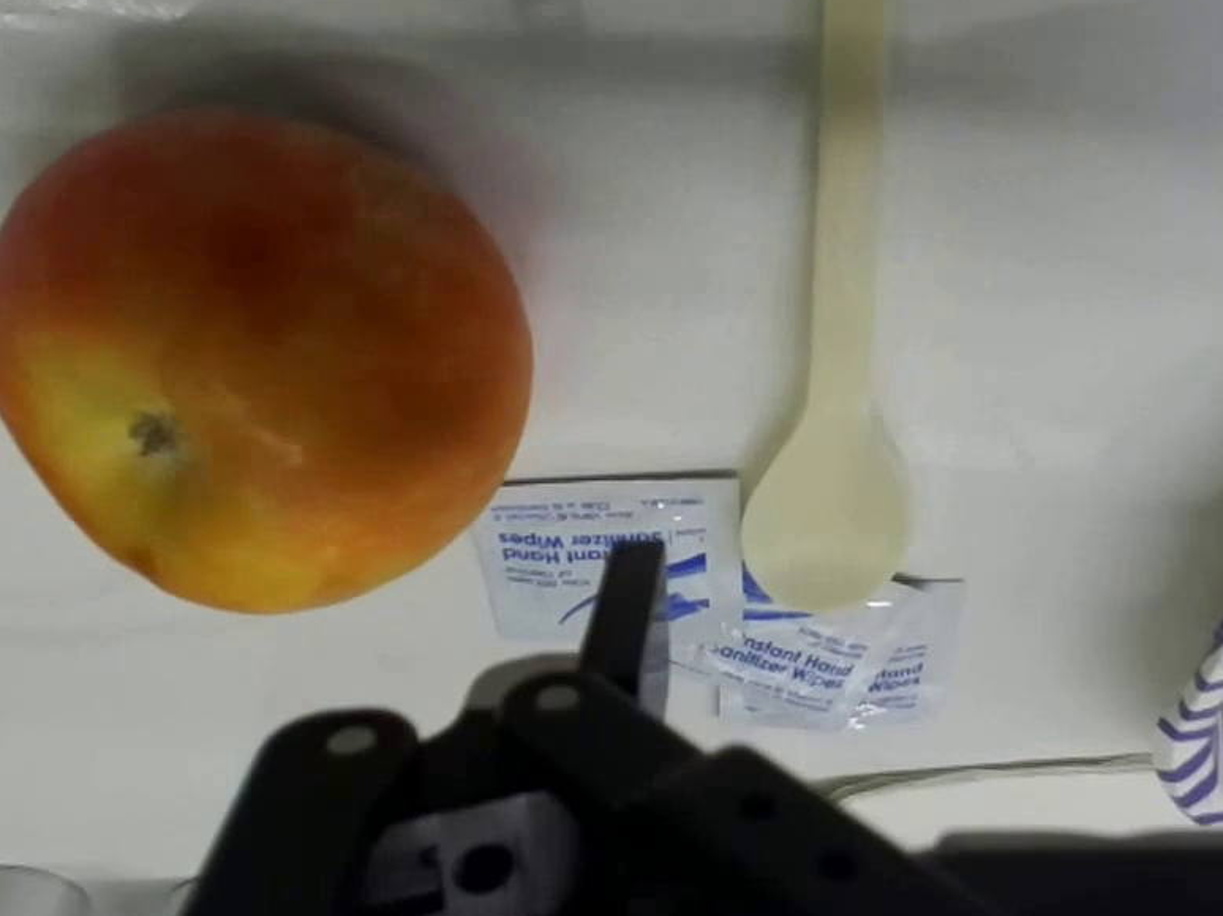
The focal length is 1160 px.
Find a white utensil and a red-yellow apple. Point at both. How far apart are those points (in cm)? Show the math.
White utensil: pixel (830, 501), depth: about 24.2 cm
Red-yellow apple: pixel (255, 340), depth: about 14.7 cm
Difference across the image: about 8.2 cm
Depth difference = 24.2 - 14.7 = 9.5 cm
Distance = sqrt(difference across the image^2 + depth difference^2) = sqrt(8.2^2 + 9.5^2) = 12.5 cm
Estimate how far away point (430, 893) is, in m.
0.113
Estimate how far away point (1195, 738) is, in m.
0.254
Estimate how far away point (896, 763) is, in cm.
31.4
